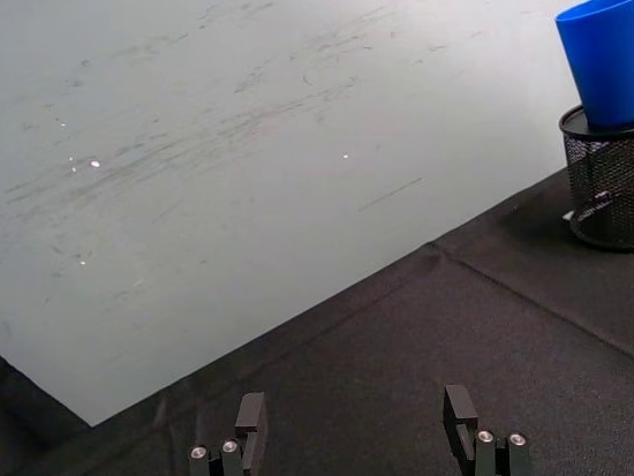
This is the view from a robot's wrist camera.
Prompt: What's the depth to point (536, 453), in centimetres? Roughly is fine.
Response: Depth: 24 centimetres.

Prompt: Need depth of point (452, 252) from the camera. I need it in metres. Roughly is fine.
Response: It's roughly 0.43 metres from the lens.

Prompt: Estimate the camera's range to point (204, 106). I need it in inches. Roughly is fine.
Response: Its depth is about 24 inches.

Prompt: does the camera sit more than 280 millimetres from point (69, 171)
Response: yes

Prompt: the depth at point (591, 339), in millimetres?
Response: About 281 millimetres from the camera.

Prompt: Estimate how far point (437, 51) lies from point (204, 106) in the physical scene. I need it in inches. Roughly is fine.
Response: 14 inches

